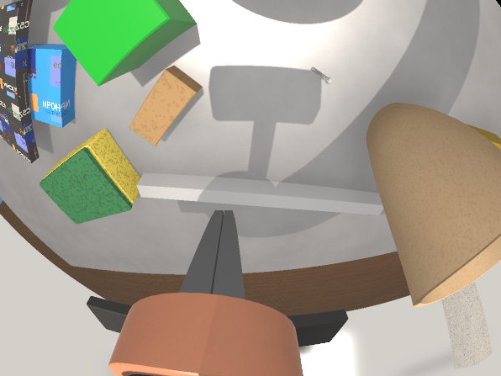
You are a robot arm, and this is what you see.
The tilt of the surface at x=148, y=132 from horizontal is 0 deg.
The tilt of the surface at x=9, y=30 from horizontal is 11 deg.
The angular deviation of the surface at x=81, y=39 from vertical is 90 deg.
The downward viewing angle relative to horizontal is 48 deg.
